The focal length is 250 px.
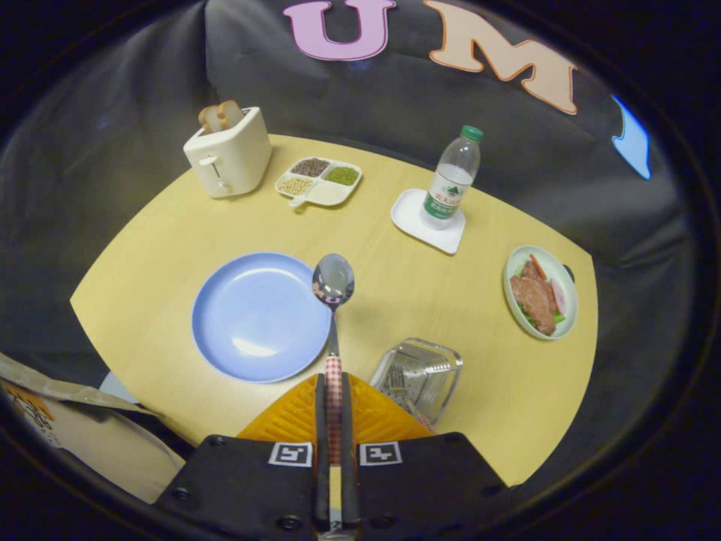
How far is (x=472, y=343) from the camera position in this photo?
33.7cm

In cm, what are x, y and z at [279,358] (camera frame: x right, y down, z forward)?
(-10.8, 13.5, 29.9)

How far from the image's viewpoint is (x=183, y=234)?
41.3 cm

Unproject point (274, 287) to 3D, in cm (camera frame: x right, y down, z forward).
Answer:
(-13.0, 2.9, 35.6)

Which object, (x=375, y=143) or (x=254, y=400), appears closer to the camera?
(x=254, y=400)

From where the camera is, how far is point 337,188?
47.0 cm

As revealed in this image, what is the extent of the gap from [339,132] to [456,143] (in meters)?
0.43

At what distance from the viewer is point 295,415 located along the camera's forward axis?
88 millimetres

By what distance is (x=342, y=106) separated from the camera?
0.52 m

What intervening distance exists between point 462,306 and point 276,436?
358mm

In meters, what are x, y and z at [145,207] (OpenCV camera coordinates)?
(-0.585, -0.215, 0.463)

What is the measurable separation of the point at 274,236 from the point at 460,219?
0.36 metres

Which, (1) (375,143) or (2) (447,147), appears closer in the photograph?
(2) (447,147)

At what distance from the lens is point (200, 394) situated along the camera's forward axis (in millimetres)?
264

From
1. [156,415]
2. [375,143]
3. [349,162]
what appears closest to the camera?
[156,415]

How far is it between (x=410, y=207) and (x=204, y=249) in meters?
0.41

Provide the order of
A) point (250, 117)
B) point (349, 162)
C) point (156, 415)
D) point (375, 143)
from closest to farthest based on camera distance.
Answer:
point (156, 415)
point (250, 117)
point (349, 162)
point (375, 143)

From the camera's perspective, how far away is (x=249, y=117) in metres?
0.38

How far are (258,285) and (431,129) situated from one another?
1.861 feet

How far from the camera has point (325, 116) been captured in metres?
0.56

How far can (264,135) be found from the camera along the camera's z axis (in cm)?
47.2

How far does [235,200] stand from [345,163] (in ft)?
0.87

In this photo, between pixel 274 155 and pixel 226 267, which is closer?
pixel 226 267
